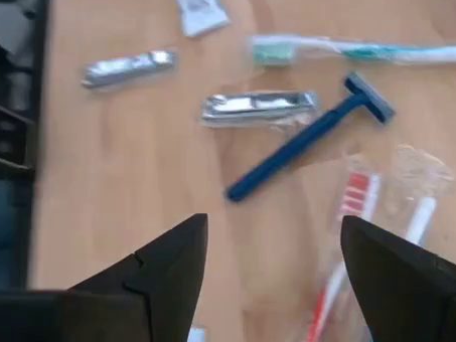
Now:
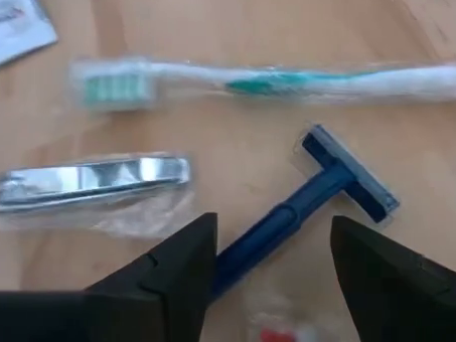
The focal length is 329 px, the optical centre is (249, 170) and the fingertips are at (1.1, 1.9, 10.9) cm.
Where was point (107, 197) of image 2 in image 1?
[270, 112]
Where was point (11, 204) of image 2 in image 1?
[217, 113]
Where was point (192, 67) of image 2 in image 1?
[321, 41]
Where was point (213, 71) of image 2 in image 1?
[335, 44]
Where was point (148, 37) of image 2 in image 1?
[288, 21]
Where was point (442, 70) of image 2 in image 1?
out of view
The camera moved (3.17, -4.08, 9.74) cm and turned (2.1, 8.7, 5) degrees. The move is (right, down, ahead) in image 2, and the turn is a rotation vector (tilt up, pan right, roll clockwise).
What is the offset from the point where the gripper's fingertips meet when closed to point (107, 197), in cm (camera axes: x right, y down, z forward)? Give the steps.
Match in image 1: (270, 112)
Lens distortion: small
Corrected for the turn = (270, 112) rotated by (-2.1, -8.7, -5) degrees = (215, 125)
Shift in x = 215 - 107 = 108 px
Pixels from centre = 215 - 249 = -34 px
Depth = (focal length * move right - pixels from centre * move ahead) / shift = (329 * 3.17 - (-34) * 9.74) / 108 = (1042.93 - (-331.16)) / 108 = 1374.09 / 108 = 12.7 cm
Right of the camera = (x - centre x) * depth / focal length = (107 - 249) * 12.7 / 329 = -5.5 cm
Down from the camera = (y - centre y) * depth / focal length = (197 - 170) * 12.7 / 329 = 1.0 cm
From the fingertips = (right, down, depth) - fingertips = (-5.5, 1.0, 12.7) - (1.1, 1.9, 10.9) = (-6.6, -0.9, 1.8) cm
Between the fingers? no
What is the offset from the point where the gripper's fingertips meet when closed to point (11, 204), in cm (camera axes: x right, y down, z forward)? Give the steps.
Match in image 1: (217, 113)
Lens distortion: small
Corrected for the turn = (217, 113) rotated by (-2.1, -8.7, -5) degrees = (161, 129)
Shift in x = 161 - 11 = 150 px
Pixels from centre = 161 - 249 = -88 px
Depth = (focal length * move right - pixels from centre * move ahead) / shift = (329 * 3.17 - (-88) * 9.74) / 150 = (1042.93 - (-857.12)) / 150 = 1900.05 / 150 = 12.7 cm
Right of the camera = (x - centre x) * depth / focal length = (11 - 249) * 12.7 / 329 = -9.2 cm
Down from the camera = (y - centre y) * depth / focal length = (204 - 170) * 12.7 / 329 = 1.3 cm
From the fingertips = (right, down, depth) - fingertips = (-9.2, 1.3, 12.7) - (1.1, 1.9, 10.9) = (-10.3, -0.6, 1.8) cm
Between the fingers? no
